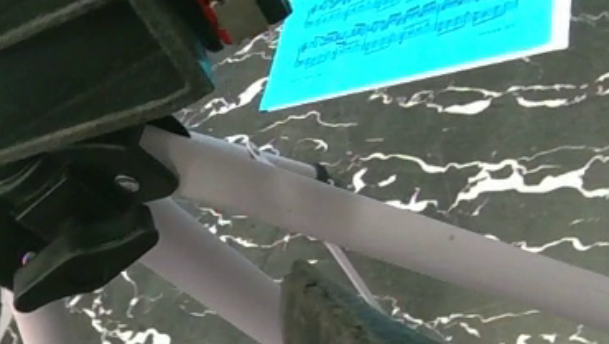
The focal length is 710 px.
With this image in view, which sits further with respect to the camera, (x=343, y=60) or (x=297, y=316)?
(x=343, y=60)

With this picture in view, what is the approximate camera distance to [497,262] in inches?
7.31

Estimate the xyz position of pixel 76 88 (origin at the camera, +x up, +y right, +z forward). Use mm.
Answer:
(16, -42, 128)

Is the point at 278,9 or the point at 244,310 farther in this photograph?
the point at 244,310

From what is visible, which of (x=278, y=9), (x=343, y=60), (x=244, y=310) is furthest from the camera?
(x=343, y=60)

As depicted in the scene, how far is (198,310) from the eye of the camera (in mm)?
482

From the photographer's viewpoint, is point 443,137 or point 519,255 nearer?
point 519,255

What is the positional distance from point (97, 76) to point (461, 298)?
301mm

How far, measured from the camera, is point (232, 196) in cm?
16.4

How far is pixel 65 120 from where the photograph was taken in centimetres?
13.0

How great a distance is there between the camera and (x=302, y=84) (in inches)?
21.75

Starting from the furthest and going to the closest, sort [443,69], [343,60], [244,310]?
[343,60]
[443,69]
[244,310]

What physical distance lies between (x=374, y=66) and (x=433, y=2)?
0.060 metres

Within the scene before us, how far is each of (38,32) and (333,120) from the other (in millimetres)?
398

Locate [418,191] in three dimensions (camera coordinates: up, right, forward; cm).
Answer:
(-1.2, 6.4, 44.2)

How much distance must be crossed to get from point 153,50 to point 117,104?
1.2cm

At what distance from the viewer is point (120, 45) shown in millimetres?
123

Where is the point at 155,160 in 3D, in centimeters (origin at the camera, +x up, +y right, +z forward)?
(0.3, -3.2, 15.1)

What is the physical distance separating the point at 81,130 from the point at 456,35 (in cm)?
40.1

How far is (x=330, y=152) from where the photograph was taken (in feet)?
1.630

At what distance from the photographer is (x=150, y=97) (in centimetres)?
12.2

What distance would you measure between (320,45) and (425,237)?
400 millimetres

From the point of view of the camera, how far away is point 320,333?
0.118 m
